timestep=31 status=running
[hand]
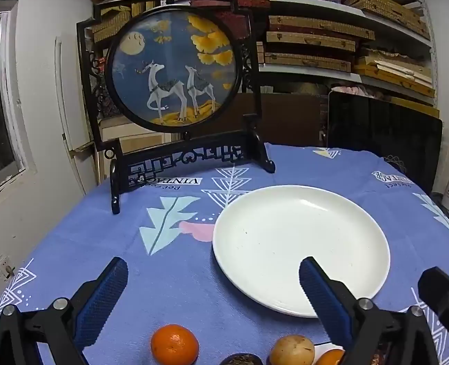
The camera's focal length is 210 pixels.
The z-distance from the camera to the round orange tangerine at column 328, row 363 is 11.1 centimetres.
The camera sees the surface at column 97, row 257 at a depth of 27.2 centimetres.
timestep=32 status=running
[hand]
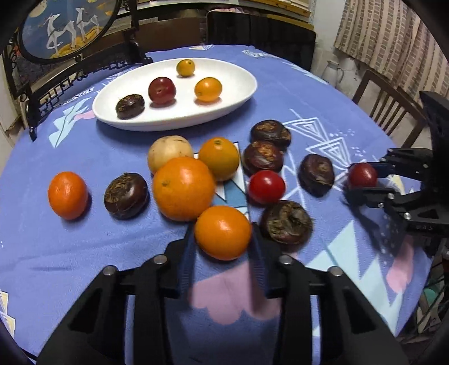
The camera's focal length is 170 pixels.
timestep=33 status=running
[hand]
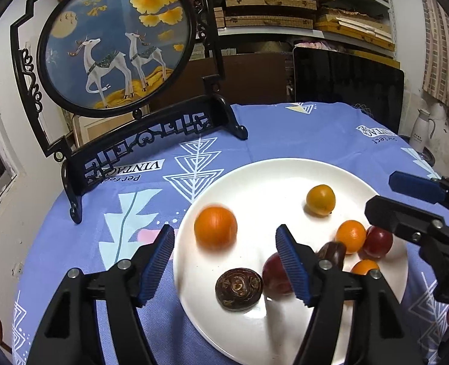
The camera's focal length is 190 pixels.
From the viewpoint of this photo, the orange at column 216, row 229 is 16.7 centimetres away.
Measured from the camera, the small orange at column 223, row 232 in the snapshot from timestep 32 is 9.7 centimetres away.
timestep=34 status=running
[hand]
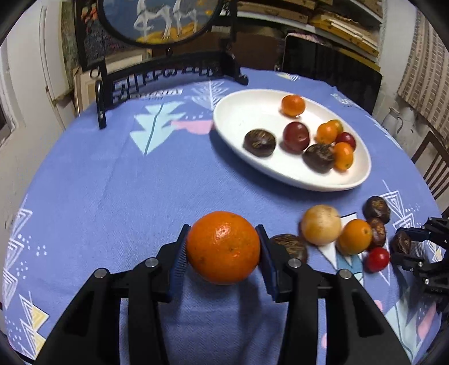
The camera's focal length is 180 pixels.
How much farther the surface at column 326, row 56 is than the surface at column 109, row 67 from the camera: 56.3 centimetres.
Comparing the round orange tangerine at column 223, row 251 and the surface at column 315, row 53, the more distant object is the surface at column 315, row 53.
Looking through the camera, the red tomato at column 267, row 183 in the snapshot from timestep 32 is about 12.8 centimetres away.
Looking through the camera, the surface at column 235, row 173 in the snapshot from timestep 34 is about 20.3 centimetres away.
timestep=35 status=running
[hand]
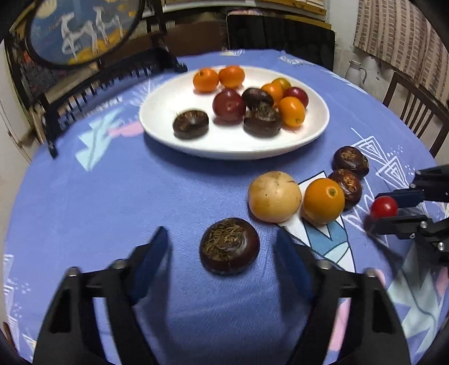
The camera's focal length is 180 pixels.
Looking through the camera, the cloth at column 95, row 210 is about 14.7 centimetres away.
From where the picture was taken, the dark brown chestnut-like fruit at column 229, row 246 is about 10.5 centimetres away.
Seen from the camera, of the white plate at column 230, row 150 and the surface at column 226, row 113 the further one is the surface at column 226, row 113.
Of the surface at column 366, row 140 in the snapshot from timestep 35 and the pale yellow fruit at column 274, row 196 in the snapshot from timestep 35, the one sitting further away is the surface at column 366, row 140 in the snapshot from timestep 35.
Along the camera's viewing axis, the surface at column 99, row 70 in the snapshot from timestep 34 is 24.1 centimetres out.
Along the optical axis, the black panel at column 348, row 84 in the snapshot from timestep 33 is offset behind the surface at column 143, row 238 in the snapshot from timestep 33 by 60.6 centimetres.
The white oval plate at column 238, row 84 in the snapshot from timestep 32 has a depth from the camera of 24.8 centimetres.
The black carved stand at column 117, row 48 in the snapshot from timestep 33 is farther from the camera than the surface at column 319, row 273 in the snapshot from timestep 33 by 15.1 centimetres.
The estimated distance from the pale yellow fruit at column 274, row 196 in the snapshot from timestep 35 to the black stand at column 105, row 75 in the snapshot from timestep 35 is 44.1 centimetres.
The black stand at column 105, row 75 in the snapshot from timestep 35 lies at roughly 28.6 centimetres from the camera.
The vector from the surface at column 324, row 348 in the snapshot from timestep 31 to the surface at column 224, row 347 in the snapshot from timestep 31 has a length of 10.6 centimetres.
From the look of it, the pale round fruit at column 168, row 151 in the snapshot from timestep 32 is 13.3 centimetres from the camera.
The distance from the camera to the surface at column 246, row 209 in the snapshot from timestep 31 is 33.8 centimetres.
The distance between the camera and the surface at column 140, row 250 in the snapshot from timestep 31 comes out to 29.1 centimetres.
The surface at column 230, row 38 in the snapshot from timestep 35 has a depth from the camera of 85.0 centimetres.
